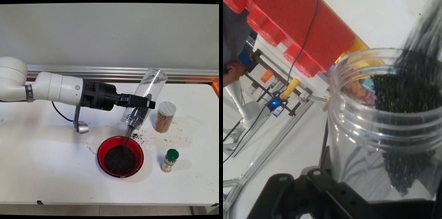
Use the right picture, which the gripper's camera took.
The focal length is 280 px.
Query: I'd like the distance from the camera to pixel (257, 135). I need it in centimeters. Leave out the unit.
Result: 320
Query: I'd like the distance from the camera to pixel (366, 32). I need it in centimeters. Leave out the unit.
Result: 57
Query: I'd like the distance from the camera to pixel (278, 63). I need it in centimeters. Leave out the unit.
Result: 194
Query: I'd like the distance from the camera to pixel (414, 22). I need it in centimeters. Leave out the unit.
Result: 43
